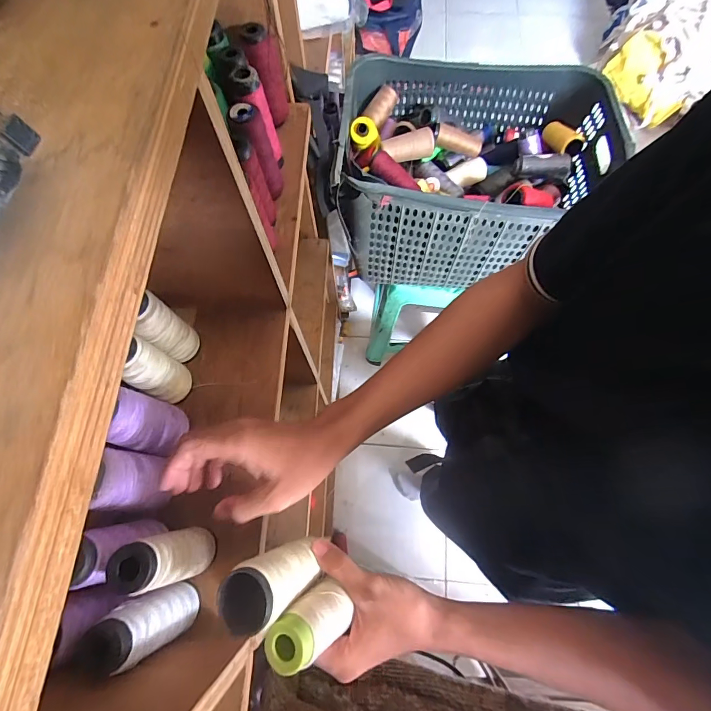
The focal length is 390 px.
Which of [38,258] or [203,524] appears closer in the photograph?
[38,258]

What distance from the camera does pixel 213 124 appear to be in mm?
231

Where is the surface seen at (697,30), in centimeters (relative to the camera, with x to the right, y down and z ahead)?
(136.2, -129.3, 155.4)

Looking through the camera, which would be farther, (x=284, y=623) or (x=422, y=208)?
(x=422, y=208)

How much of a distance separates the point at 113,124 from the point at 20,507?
152 mm

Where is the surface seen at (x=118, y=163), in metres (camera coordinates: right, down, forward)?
(-0.096, -0.077, 0.158)

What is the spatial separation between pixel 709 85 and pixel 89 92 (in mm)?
2349

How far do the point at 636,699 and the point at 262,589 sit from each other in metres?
0.287

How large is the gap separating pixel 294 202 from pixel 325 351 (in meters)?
0.605

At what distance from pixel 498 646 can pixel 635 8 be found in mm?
2485

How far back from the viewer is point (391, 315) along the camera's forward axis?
1.122m

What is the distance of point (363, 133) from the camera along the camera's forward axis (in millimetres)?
777

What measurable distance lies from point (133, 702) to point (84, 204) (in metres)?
0.277

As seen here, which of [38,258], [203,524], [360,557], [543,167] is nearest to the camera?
[38,258]

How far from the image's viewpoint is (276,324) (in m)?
0.447

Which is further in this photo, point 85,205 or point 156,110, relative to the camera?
point 156,110

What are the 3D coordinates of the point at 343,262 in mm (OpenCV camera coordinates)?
(-37, -280, 1179)

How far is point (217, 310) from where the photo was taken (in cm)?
45.2

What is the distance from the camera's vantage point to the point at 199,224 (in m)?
0.317

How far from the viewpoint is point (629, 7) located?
1.747 metres

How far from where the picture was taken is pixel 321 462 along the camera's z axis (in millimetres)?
333

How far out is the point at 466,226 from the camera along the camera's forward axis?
2.468 ft

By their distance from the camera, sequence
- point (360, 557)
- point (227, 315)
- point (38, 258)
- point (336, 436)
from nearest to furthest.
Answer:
point (38, 258), point (336, 436), point (227, 315), point (360, 557)
